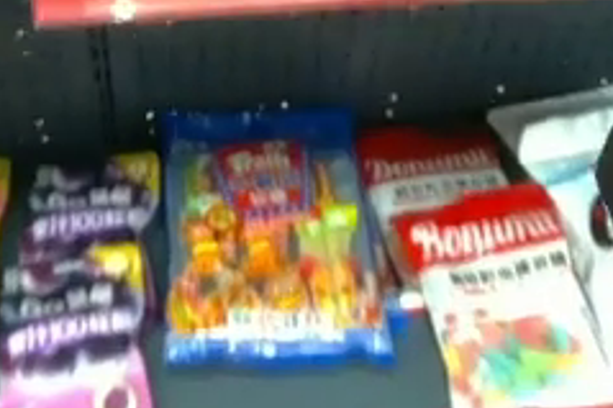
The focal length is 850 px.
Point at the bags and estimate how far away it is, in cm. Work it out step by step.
Position in the image: (270, 265)
Edges: (167, 238), (375, 238)
Size in the image = 375 - 167 = 208 px
True size: about 15.6 cm
Distance from the camera = focal length * true size / size in the image = 850 * 15.6 / 208 = 63.8 cm
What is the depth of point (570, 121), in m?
0.659
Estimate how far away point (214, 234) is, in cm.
63.0
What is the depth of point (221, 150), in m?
0.678
